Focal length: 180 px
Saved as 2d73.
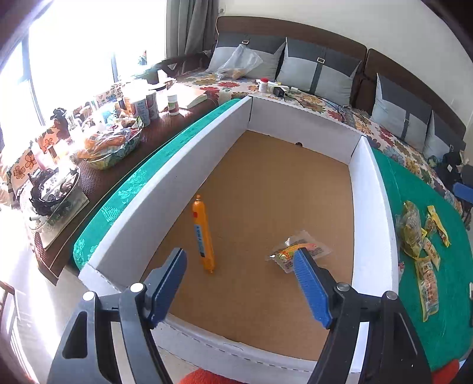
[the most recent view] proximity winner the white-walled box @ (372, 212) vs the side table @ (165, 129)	the white-walled box
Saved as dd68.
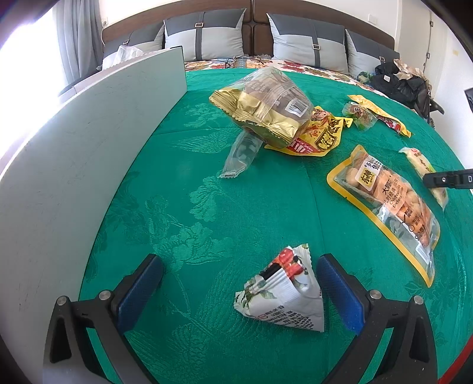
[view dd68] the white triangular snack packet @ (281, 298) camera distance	3.0 inches
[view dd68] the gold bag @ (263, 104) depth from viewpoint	4.9 inches
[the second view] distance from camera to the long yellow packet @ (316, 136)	6.9 inches
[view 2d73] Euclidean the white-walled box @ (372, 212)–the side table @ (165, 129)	26.3 inches
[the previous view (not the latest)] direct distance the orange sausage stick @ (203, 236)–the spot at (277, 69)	55.9 inches
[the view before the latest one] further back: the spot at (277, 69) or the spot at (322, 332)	the spot at (277, 69)
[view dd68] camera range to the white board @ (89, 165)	4.3 inches
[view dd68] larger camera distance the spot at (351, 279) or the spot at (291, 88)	the spot at (291, 88)
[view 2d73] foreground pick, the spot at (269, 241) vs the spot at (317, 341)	the spot at (317, 341)
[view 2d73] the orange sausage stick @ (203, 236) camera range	7.3 inches
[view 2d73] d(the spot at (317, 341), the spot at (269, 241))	6.6 inches
